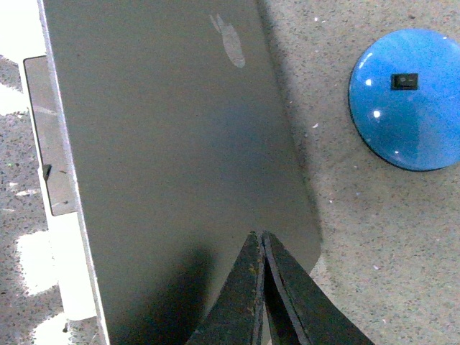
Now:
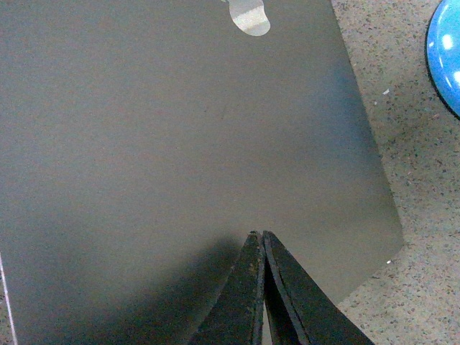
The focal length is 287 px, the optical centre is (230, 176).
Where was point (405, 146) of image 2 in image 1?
[329, 171]
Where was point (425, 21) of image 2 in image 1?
[350, 68]
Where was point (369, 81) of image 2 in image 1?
[301, 116]
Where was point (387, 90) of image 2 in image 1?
[316, 125]
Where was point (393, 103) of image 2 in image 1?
[320, 135]
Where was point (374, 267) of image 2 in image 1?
hidden
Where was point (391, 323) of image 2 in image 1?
hidden
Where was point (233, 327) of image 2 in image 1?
on the gripper
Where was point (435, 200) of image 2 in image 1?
[351, 215]
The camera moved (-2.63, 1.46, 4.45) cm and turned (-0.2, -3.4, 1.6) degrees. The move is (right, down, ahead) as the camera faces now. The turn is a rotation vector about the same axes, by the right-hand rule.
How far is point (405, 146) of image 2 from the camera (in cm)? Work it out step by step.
In image 1: (329, 171)
Lens distortion: small
With the camera's turn undone = (329, 171) rotated by (0.2, 3.4, -1.6) degrees = (348, 167)
Shift in x = 348 − 405 = -57 px
Pixels from centre = 348 − 230 = 118 px
Depth = (focal length × move right − pixels from centre × move ahead) / shift = (287 × (-2.63) − 118 × 4.45) / (-57) = (-754.81 − 525.1) / (-57) = -1279.91 / (-57) = 22.5 cm
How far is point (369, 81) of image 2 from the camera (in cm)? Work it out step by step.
In image 1: (301, 116)
Lens distortion: small
With the camera's turn undone = (301, 116) rotated by (0.2, 3.4, -1.6) degrees = (318, 112)
Shift in x = 318 − 369 = -51 px
Pixels from centre = 318 − 230 = 88 px
Depth = (focal length × move right − pixels from centre × move ahead) / shift = (287 × (-2.63) − 88 × 4.45) / (-51) = (-754.81 − 391.6) / (-51) = -1146.41 / (-51) = 22.5 cm
